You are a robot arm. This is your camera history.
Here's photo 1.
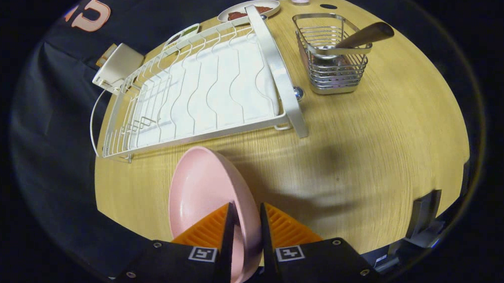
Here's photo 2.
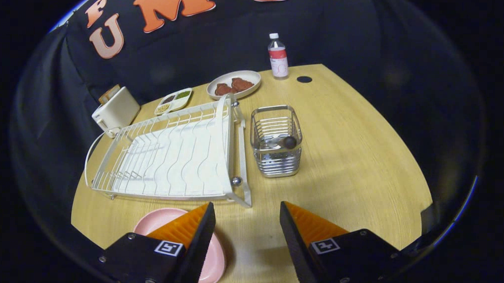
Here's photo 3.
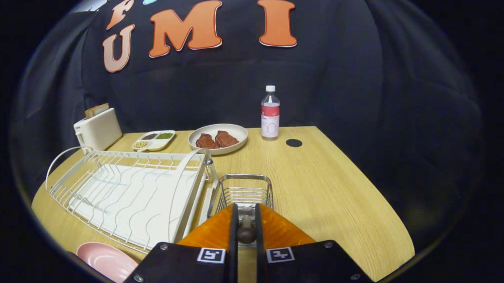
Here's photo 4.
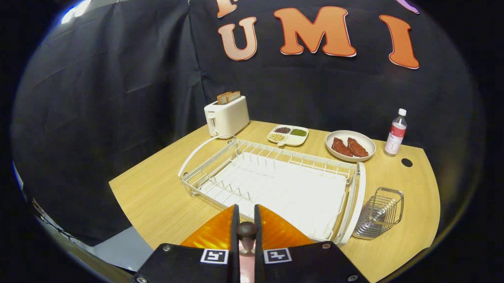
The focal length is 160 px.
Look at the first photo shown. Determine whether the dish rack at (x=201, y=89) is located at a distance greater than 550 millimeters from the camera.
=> no
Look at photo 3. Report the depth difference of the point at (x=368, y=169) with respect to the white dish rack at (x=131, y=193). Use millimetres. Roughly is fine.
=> ~390 millimeters
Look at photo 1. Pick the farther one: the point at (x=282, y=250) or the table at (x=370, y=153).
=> the table at (x=370, y=153)
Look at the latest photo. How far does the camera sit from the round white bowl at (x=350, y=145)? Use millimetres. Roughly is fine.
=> ~510 millimeters
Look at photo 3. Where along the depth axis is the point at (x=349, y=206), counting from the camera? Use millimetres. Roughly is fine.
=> ~236 millimeters
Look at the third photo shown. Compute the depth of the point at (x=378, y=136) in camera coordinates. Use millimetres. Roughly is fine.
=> ~582 millimeters
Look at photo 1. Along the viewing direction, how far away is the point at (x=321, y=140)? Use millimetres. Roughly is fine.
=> ~183 millimeters
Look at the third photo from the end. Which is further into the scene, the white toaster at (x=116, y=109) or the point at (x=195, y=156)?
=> the white toaster at (x=116, y=109)
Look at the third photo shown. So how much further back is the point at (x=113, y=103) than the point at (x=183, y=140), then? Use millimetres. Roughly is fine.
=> ~92 millimeters
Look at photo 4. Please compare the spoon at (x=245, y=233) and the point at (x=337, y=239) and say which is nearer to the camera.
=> the spoon at (x=245, y=233)
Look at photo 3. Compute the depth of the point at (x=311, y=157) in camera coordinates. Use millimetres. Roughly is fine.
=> ~410 millimeters
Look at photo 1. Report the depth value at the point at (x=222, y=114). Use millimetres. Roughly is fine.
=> ~245 millimeters
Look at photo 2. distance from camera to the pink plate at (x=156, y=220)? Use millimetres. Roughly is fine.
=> ~223 millimeters
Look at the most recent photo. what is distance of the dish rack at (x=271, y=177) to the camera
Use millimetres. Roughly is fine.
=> ~432 millimeters
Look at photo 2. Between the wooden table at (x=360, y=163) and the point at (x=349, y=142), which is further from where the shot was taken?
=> the point at (x=349, y=142)
